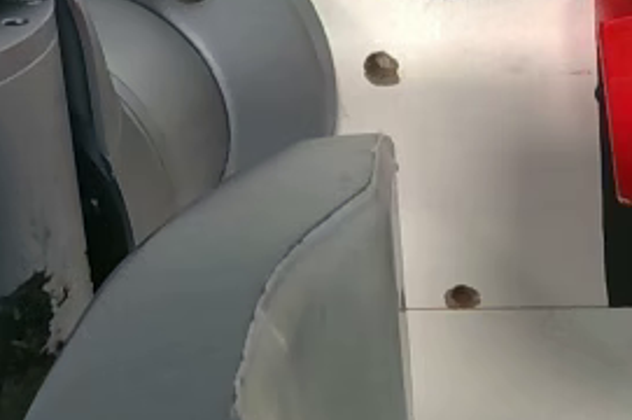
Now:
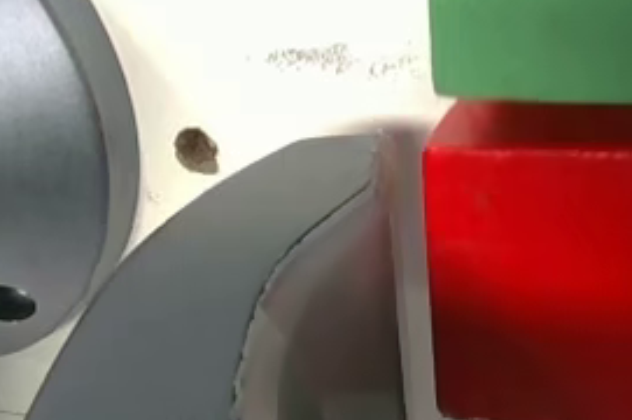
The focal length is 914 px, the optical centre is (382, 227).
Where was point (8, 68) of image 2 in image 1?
[253, 31]
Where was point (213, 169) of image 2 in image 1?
[394, 80]
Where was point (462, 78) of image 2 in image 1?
out of view
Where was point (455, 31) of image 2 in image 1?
out of view
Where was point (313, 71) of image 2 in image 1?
out of view
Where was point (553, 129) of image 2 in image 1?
out of view
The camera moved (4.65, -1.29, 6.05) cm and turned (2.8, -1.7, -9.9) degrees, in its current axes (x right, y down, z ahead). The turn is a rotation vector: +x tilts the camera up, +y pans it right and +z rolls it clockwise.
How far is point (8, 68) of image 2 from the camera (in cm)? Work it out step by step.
In image 1: (253, 31)
Lens distortion: small
Corrected for the turn = (253, 31) rotated by (-2.8, 1.7, 9.9) degrees = (313, 61)
Disparity in x = 313 - 8 = 305 px
Pixels from centre = 313 - 382 = -69 px
Depth = (focal length × move right - pixels from centre × move ahead) / disparity = (914 × 4.65 - (-69) × 6.05) / 305 = (4250.1 - (-417.45)) / 305 = 4667.55 / 305 = 15.3 cm
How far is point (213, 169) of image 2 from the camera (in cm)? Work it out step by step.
In image 1: (394, 80)
Lens distortion: small
Corrected for the turn = (394, 80) rotated by (-2.8, 1.7, 9.9) degrees = (442, 132)
Disparity in x = 442 - 213 = 229 px
Pixels from centre = 442 - 382 = 60 px
Depth = (focal length × move right - pixels from centre × move ahead) / disparity = (914 × 4.65 - 60 × 6.05) / 229 = (4250.1 - 363) / 229 = 3887.1 / 229 = 17.0 cm
